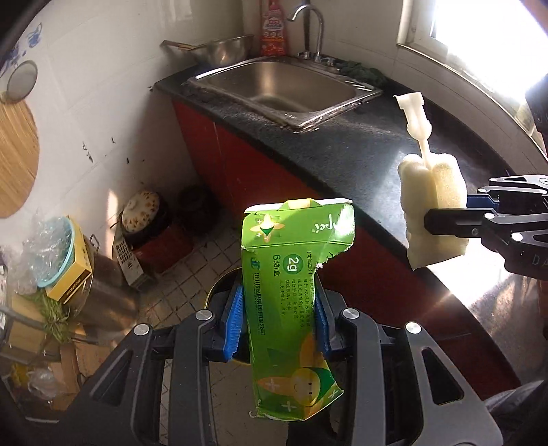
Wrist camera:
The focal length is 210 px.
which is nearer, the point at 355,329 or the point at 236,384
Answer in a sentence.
When the point at 355,329 and the point at 236,384 are compared by distance to the camera, the closer is the point at 355,329.
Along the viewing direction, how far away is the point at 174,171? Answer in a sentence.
The distance between the lens and the point at 174,171 is 0.977 metres.
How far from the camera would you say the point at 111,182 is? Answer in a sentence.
The point at 111,182 sits 0.742 metres from the camera.
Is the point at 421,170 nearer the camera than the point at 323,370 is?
No.
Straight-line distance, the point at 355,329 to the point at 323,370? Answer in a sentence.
The segment joining the point at 355,329 and the point at 323,370 has a length of 0.039 metres.
